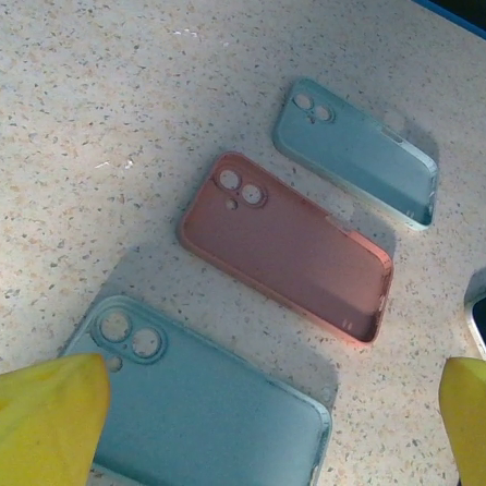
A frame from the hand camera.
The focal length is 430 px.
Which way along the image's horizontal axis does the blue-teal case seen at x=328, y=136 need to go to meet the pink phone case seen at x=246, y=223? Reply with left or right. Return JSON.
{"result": "left"}

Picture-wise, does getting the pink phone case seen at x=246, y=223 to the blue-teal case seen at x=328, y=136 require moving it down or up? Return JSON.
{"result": "up"}

